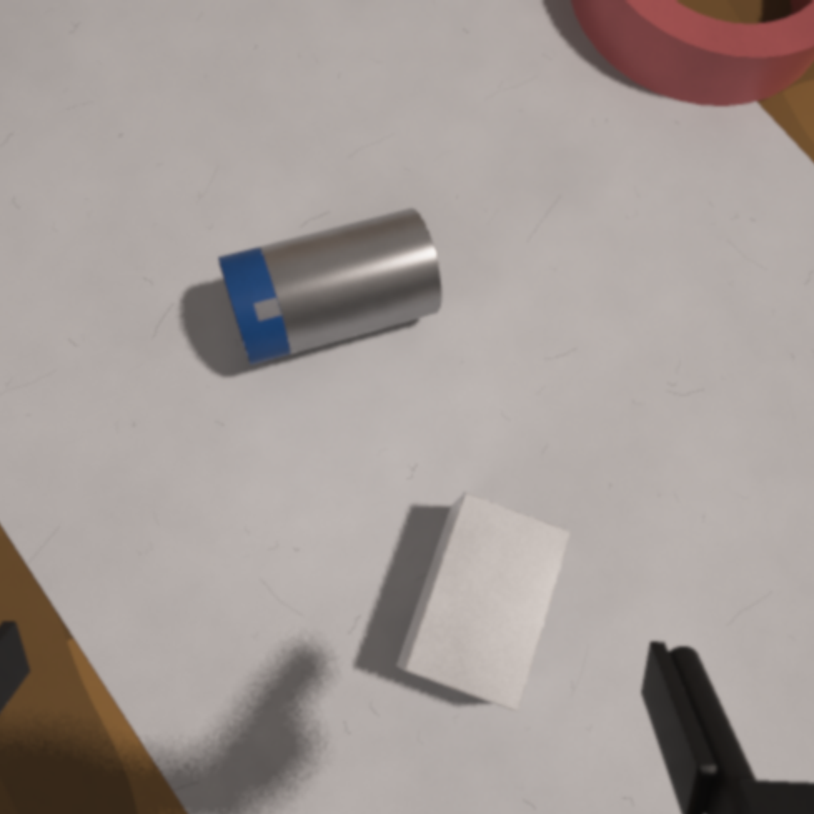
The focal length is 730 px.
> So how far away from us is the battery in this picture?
20.8 centimeters
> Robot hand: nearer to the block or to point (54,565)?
The block
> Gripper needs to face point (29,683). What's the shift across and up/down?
9.6 centimeters to the left, 6.8 centimeters down
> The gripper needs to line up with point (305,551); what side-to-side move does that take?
2.1 centimeters to the left
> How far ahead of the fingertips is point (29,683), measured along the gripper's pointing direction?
6.0 centimeters
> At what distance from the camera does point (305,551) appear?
22.0 centimeters
